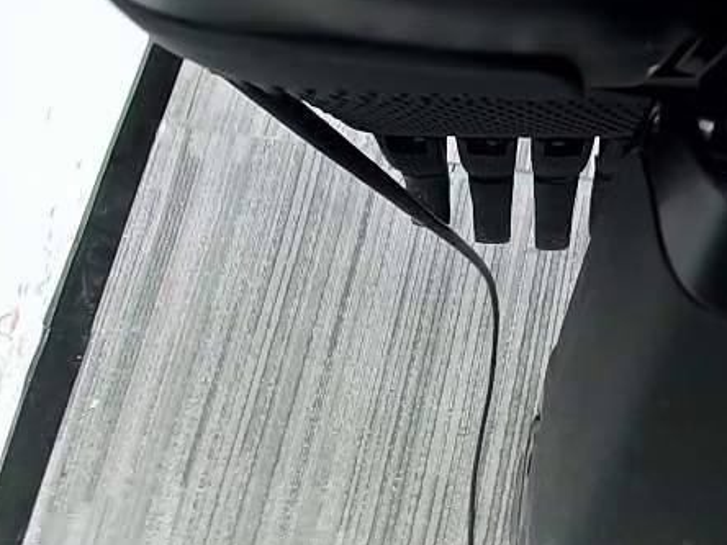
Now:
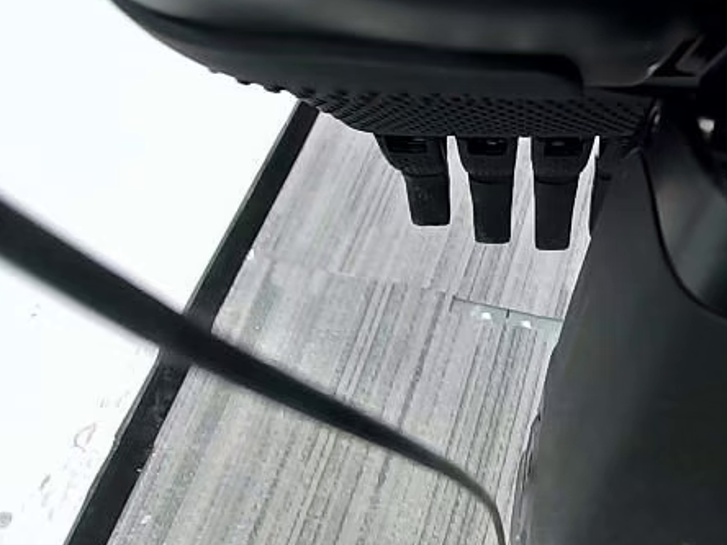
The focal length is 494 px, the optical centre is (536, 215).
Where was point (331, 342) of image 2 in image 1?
[265, 212]
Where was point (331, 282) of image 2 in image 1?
[257, 149]
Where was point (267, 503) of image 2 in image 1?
[217, 376]
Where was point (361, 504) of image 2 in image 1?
[314, 368]
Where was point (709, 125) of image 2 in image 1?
on the gripper
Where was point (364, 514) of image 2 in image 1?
[319, 377]
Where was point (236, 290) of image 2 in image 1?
[154, 166]
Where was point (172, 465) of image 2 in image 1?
[113, 349]
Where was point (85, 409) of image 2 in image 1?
[3, 297]
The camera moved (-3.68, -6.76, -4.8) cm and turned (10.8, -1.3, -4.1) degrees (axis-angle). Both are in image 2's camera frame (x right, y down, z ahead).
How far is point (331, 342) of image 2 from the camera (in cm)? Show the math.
Same point in image 1: (265, 212)
Lens distortion: small
Corrected for the turn = (265, 212) rotated by (-10.8, 1.3, 4.1) degrees = (274, 286)
Parallax in x = 274 - 331 = -57 px
Pixels from centre = 274 - 536 = -262 px
Depth = (focal length * move right - pixels from centre * move ahead) / parallax = (494 * (-3.68) - (-262) * (-4.8)) / (-57) = (-1817.92 - 1257.6) / (-57) = -3075.52 / (-57) = 54.0 cm
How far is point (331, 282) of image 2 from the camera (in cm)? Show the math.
Same point in image 1: (257, 149)
Lens distortion: small
Corrected for the turn = (257, 149) rotated by (-10.8, 1.3, 4.1) degrees = (277, 224)
Parallax in y = 224 - 282 = -58 px
Pixels from centre = 224 - 215 = 9 px
Depth = (focal length * move down - pixels from centre * move ahead) / parallax = (494 * (-6.76) - 9 * (-4.8)) / (-58) = (-3339.44 - (-43.2)) / (-58) = -3296.24 / (-58) = 56.8 cm
